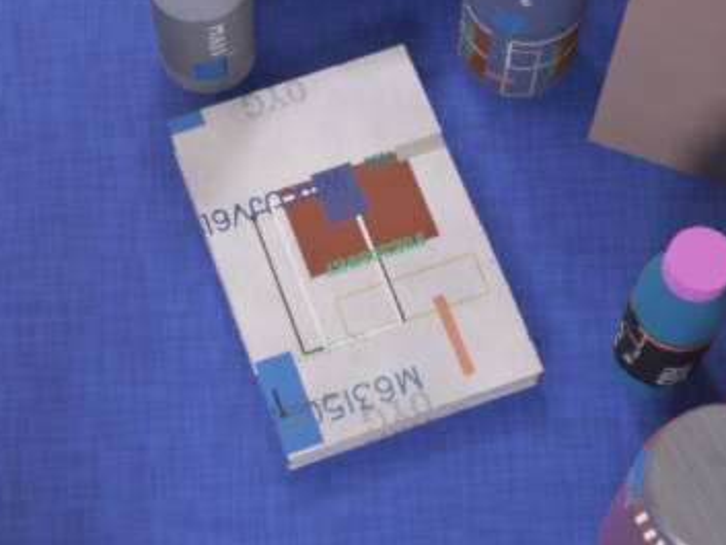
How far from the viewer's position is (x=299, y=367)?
0.889 m

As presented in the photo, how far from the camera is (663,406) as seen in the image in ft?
2.970

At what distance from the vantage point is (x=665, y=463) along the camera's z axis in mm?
753

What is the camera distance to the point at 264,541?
87.6 centimetres

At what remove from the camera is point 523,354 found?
89.3 cm

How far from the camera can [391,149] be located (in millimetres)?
934

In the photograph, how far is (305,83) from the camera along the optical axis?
94.8 centimetres

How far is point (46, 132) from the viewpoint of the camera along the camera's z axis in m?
0.957
